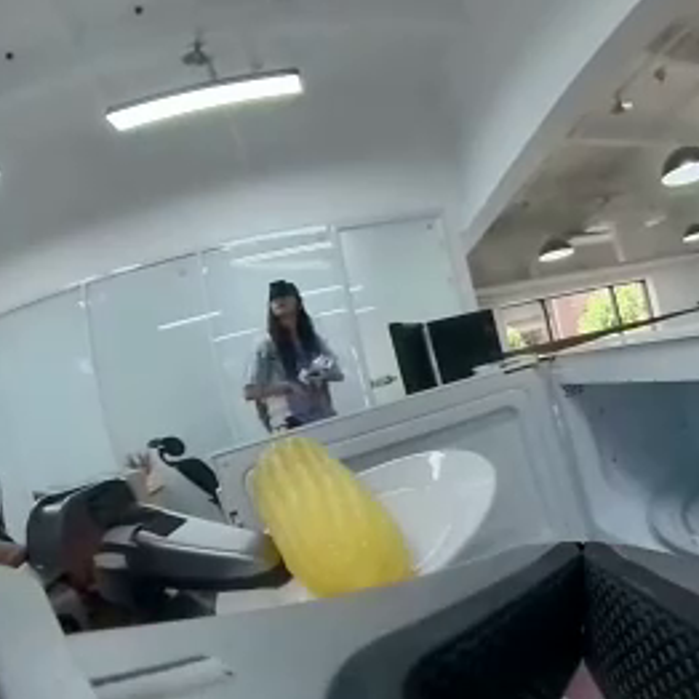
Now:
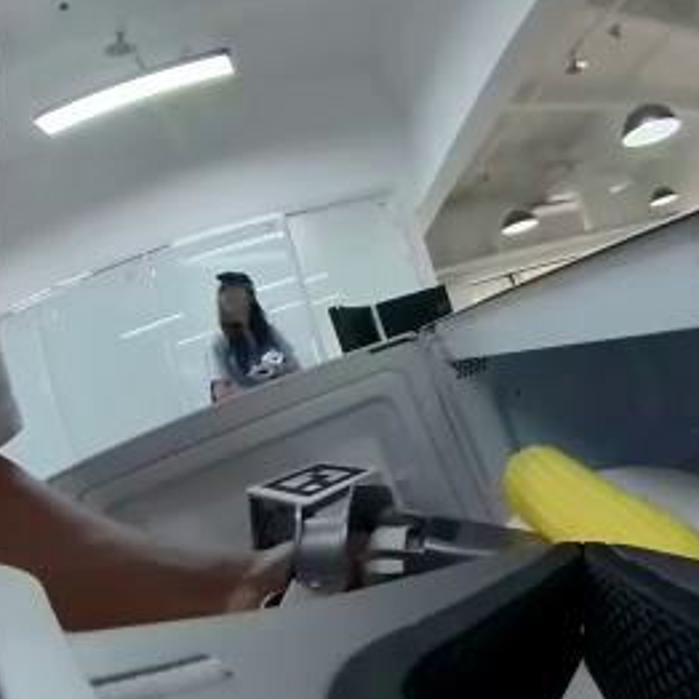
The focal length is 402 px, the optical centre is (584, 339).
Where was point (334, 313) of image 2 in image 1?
[394, 328]
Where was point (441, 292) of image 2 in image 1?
[488, 315]
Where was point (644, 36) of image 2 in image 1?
[687, 78]
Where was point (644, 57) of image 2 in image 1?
[685, 98]
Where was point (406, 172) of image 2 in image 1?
[456, 197]
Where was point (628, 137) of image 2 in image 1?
[667, 176]
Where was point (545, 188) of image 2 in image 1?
[583, 218]
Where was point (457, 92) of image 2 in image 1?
[512, 127]
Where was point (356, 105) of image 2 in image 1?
[411, 130]
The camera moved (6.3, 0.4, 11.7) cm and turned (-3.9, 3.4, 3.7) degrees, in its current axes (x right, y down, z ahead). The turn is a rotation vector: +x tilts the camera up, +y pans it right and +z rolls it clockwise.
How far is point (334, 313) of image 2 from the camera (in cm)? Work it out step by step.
Same point in image 1: (394, 328)
Lens distortion: too large to triangulate
Depth by eye ≈ 135.8 cm
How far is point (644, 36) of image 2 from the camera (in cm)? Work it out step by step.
Same point in image 1: (687, 78)
Lens distortion: too large to triangulate
Depth by eye ≈ 330.5 cm
